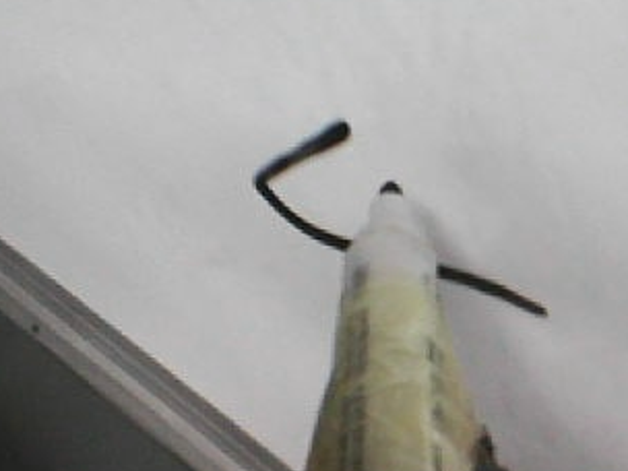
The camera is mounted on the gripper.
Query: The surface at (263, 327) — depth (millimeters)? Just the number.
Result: 244
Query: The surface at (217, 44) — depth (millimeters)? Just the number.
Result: 228
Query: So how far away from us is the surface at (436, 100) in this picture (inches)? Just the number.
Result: 7.8
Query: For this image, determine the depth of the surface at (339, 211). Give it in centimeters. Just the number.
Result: 22.1
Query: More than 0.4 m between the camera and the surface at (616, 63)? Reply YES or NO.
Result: NO
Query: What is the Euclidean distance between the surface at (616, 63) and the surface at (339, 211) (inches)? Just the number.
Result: 2.8
